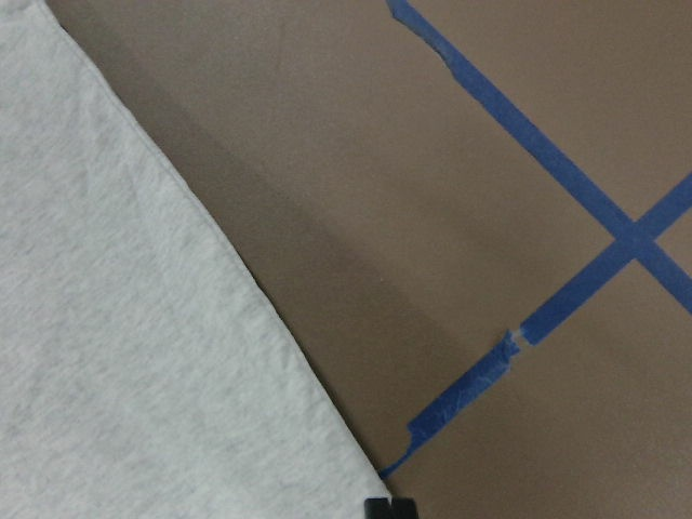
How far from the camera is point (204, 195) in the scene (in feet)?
0.732

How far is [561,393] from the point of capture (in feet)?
0.635

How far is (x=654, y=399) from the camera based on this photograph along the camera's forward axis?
0.189 m

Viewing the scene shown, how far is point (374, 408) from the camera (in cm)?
20.2

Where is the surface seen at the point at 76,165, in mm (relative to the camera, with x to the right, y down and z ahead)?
(-125, -43, 231)

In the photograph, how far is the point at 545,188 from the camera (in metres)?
0.205

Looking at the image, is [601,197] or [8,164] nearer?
[601,197]

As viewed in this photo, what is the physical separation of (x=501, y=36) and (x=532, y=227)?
0.278 feet

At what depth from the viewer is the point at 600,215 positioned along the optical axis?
201 millimetres

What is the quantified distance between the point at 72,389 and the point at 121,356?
0.026 meters

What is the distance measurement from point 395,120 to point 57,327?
0.175m

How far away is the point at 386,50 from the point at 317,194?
72 mm

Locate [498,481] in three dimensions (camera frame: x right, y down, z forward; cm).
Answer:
(5.8, 8.6, 19.2)

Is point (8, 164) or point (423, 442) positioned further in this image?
point (8, 164)

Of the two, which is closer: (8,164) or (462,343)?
(462,343)

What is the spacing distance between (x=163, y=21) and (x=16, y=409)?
0.190 m

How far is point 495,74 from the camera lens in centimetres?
21.4

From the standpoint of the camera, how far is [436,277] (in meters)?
0.206

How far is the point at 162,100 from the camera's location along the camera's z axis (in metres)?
0.232

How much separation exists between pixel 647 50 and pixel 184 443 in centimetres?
25.2

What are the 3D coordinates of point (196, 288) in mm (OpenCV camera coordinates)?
(-65, 13, 215)
